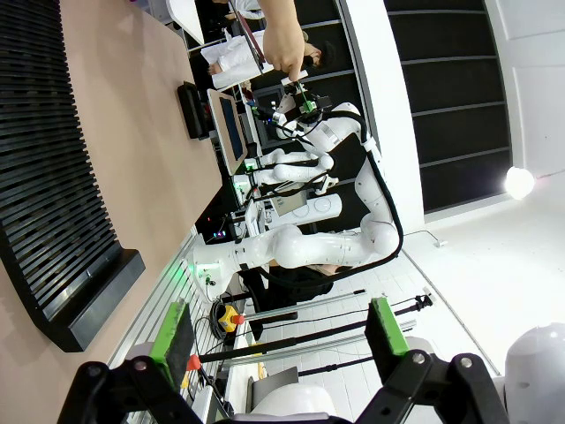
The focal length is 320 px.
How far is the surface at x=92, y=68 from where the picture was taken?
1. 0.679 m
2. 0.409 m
2
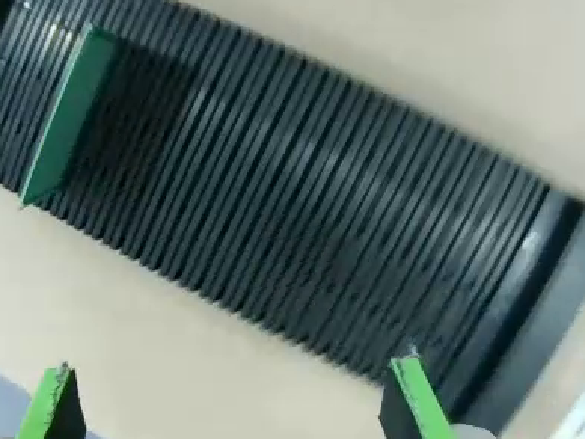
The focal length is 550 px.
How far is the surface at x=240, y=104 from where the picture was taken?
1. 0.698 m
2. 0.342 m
2
